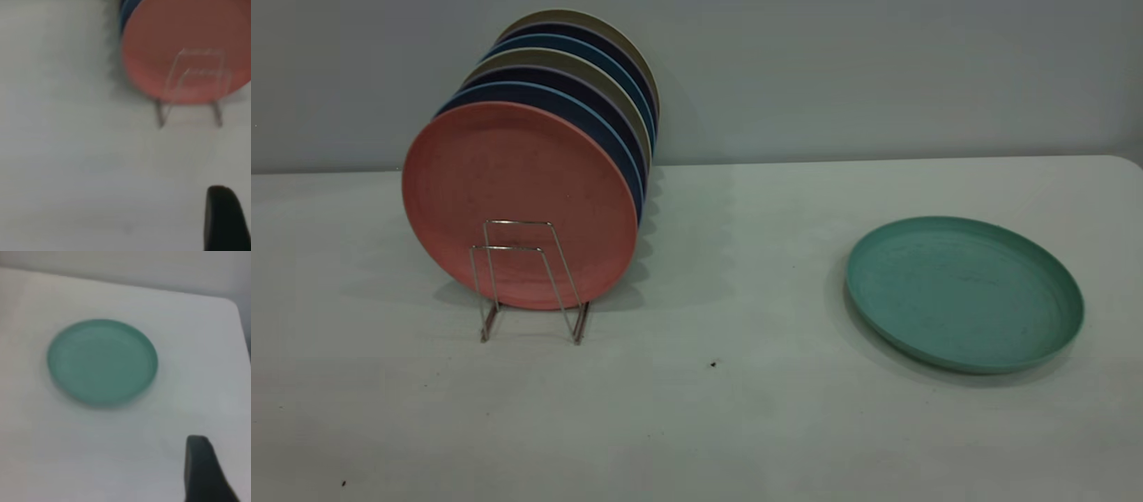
At what distance from the camera does the spot at (x=148, y=155) appear? Tell me briefly. Answer: The spot at (x=148, y=155) is at a depth of 21.2 inches.
Work out how far the spot at (x=89, y=150) is from the camera's viewpoint. Answer in a sentence. Answer: Along the camera's viewing axis, the spot at (x=89, y=150) is 21.2 inches out.
Please tell me whether the spot at (x=67, y=206) or the plate rack at pixel (x=218, y=115) is farther from the camera. Answer in a sentence. Answer: Given the spot at (x=67, y=206) and the plate rack at pixel (x=218, y=115), the farther one from the lens is the plate rack at pixel (x=218, y=115).
So how far away from us is the spot at (x=206, y=20) in this picture? Answer in a sentence. Answer: The distance from the camera to the spot at (x=206, y=20) is 20.3 inches.
What's the depth to the spot at (x=206, y=186)? Answer in a sentence. Answer: The range from the camera to the spot at (x=206, y=186) is 20.4 inches.
How far does the spot at (x=7, y=152) lie from the point of view of this shot? Answer in a sentence. Answer: The photo places the spot at (x=7, y=152) at a depth of 20.8 inches.
